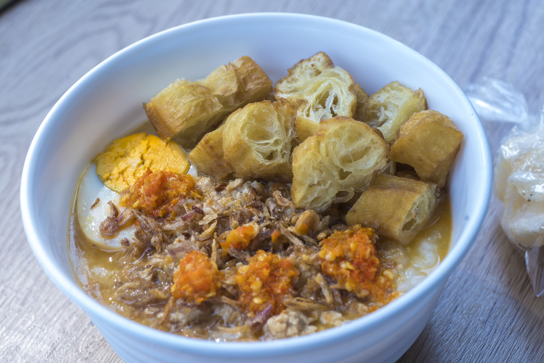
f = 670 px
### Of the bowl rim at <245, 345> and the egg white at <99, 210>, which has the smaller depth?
It looks like the bowl rim is nearer.

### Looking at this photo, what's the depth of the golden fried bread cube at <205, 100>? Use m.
It's 0.258 meters away.

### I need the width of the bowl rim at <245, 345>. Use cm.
The bowl rim at <245, 345>: about 13.2 centimeters.

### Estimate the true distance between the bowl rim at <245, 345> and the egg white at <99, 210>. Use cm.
About 9.5 centimeters apart.

